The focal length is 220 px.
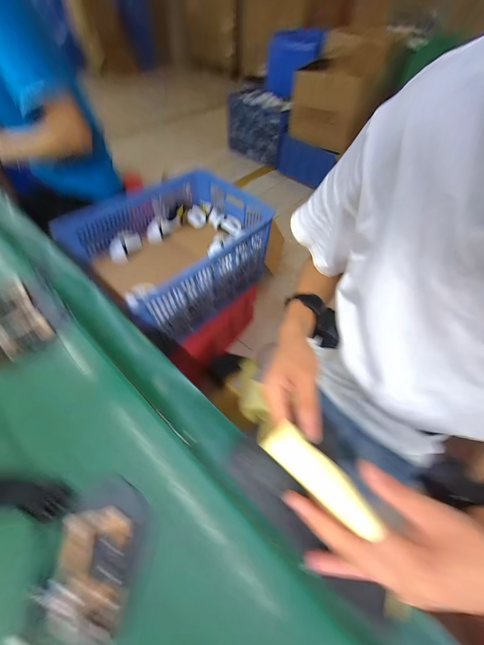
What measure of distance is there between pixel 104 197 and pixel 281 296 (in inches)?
32.19

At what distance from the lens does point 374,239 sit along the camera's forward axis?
1306 millimetres

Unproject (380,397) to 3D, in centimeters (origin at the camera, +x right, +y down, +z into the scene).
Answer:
(19.6, 10.7, 30.4)

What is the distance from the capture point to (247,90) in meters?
1.739

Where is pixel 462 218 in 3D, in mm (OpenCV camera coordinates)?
(1257, -596, 1232)

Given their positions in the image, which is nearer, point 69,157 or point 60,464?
point 60,464

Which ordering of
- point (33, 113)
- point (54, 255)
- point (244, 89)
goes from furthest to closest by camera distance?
point (244, 89) > point (33, 113) > point (54, 255)

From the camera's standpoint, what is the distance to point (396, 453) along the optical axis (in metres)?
0.378

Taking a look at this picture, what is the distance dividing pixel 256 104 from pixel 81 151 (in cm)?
178.8

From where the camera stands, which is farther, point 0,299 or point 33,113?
point 33,113

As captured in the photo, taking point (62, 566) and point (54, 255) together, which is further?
point (54, 255)

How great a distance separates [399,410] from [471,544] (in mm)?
153

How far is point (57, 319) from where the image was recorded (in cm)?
32.1

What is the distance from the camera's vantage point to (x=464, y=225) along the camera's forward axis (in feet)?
4.115

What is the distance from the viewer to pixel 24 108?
1.673 ft

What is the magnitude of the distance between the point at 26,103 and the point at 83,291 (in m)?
0.553

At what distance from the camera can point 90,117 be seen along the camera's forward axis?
2.144ft

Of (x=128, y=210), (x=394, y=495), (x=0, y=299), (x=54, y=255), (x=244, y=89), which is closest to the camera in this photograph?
(x=394, y=495)

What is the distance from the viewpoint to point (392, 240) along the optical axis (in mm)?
1313

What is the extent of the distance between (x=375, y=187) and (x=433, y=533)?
1.350 meters

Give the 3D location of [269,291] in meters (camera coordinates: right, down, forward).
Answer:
(0.142, -0.160, 1.103)

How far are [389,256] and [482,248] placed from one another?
50.9 centimetres

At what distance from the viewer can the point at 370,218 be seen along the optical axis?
122.2cm
